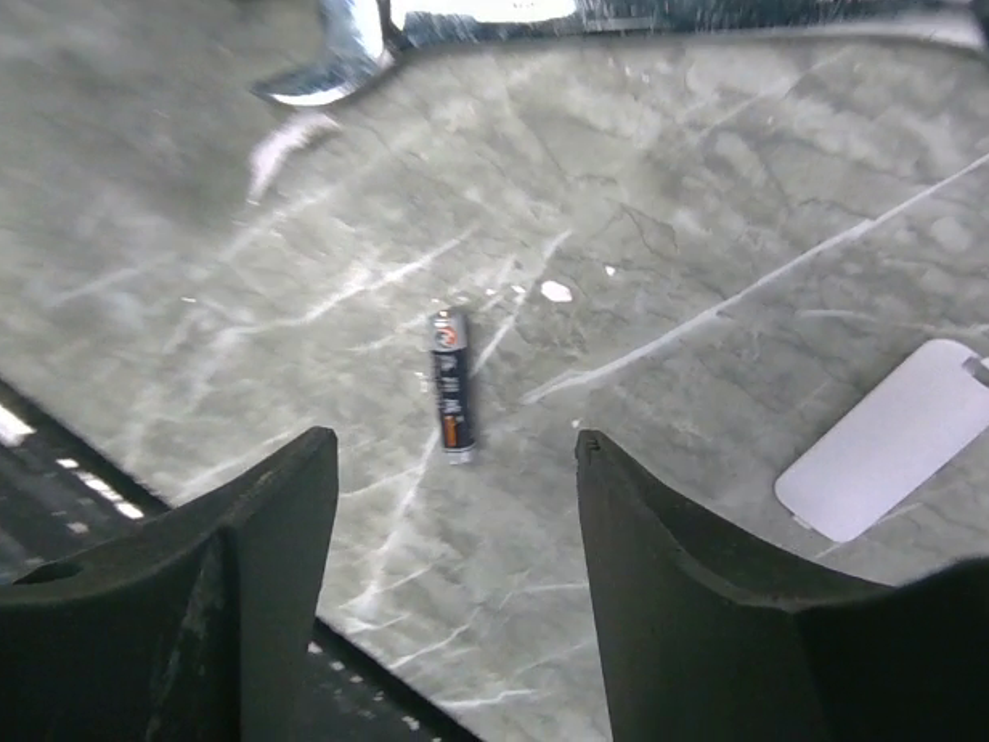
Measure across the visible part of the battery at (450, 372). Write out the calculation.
True size ≈ 4.5 cm
Edges: (446, 310), (458, 462)
Apparent size = √((458 − 446)² + (462 − 310)²) = 152 px
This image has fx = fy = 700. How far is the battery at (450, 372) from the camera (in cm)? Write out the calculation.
Distance = focal length × true size ÷ apparent size = 700 × 4.5 ÷ 152 = 20.7 cm
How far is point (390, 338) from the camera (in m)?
0.20
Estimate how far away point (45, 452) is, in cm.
23.1
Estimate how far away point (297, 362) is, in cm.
20.8
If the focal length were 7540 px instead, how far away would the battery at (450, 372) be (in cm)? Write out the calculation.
Distance = focal length × true size ÷ apparent size = 7540 × 4.5 ÷ 152 = 223.2 cm
